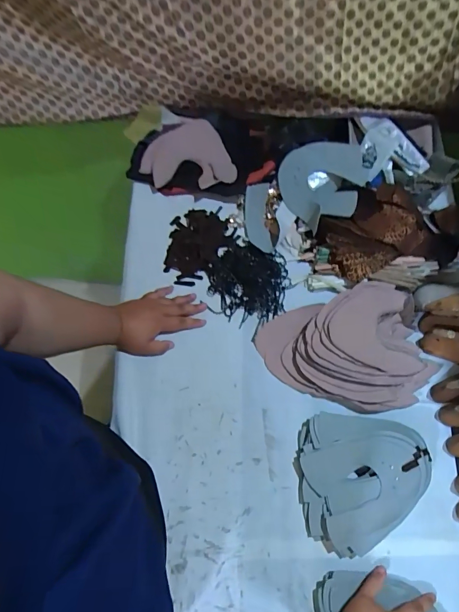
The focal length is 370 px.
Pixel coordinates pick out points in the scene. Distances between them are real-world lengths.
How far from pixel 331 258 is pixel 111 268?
931mm

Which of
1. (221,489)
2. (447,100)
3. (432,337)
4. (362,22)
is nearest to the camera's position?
(221,489)

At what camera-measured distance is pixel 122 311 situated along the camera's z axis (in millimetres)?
672

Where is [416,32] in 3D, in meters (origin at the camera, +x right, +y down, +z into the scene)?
(0.345, -0.479, 0.744)

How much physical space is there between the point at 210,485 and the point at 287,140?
68.4 cm

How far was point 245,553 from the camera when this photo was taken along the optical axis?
0.517 m

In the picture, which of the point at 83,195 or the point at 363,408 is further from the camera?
the point at 83,195

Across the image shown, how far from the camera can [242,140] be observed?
3.009ft

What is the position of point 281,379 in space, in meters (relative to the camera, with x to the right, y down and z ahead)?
(0.096, 0.138, 0.652)

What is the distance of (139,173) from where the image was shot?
2.836 ft

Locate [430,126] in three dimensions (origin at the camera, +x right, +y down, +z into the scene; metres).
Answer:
(0.446, -0.379, 0.862)

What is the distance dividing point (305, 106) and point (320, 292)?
0.432 m

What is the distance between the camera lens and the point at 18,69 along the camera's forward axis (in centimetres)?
93.8

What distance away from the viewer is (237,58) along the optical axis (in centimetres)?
82.8

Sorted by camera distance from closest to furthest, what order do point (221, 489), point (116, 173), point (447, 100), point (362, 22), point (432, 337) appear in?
point (221, 489) → point (432, 337) → point (362, 22) → point (447, 100) → point (116, 173)

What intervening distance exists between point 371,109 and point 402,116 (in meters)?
0.073

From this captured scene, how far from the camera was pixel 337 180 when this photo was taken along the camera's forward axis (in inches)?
31.25

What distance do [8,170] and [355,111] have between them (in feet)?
2.949

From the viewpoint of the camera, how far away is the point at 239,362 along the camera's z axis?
0.672 m

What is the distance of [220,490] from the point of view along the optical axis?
22.18 inches

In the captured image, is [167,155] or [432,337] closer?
[432,337]

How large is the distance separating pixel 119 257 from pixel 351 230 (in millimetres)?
899

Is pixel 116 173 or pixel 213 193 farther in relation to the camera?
pixel 116 173
